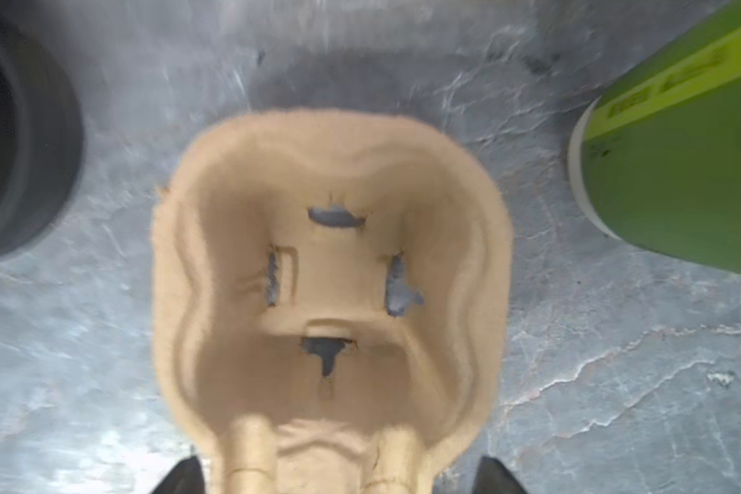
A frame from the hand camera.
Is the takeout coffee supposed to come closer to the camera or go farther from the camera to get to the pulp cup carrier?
farther
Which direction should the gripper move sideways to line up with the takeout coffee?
right
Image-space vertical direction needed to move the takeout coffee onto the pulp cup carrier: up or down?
down
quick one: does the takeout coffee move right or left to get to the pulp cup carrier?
left
